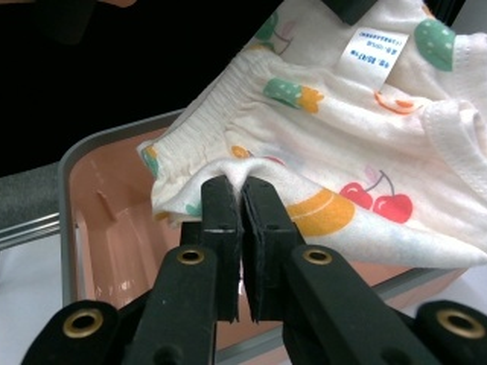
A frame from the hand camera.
Would tapping the garment located at (369, 95) from the left move it closer to the middle of the image?
no

Would shoving the garment located at (369, 95) leftward bring it closer to the middle of the picture?
yes

